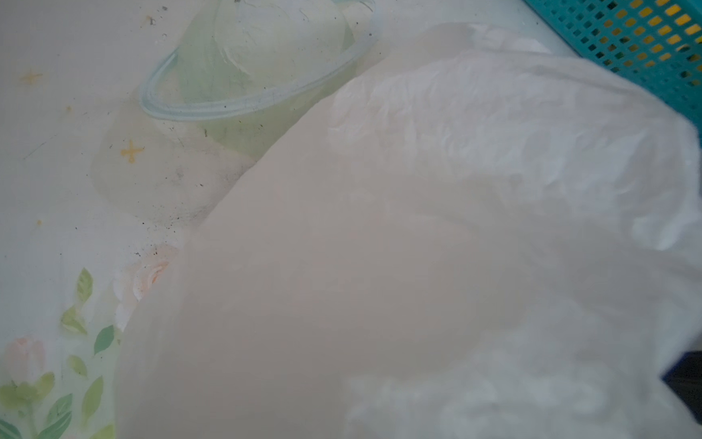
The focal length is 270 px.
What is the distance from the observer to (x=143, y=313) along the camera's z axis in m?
0.24

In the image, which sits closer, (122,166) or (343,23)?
(122,166)

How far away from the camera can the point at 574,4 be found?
0.28 meters

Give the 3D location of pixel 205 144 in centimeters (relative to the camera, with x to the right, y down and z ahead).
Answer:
(-15.7, -7.6, 27.7)

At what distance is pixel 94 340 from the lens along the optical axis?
0.826 feet

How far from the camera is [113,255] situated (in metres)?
0.26

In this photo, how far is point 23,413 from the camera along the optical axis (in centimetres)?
24.0

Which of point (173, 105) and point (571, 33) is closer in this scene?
point (173, 105)

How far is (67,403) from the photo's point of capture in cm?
24.5

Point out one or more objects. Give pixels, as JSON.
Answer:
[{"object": "film", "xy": [453, 231]}]

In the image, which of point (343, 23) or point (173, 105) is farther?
point (343, 23)

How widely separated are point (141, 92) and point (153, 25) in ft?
0.25

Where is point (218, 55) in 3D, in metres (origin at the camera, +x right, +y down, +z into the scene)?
(-0.148, -0.171, 0.286)

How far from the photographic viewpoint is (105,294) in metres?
0.26

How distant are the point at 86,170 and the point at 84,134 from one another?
3.8 cm

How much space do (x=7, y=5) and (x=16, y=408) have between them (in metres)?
0.41

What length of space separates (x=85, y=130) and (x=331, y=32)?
0.29 m

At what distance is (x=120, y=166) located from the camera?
0.27 m
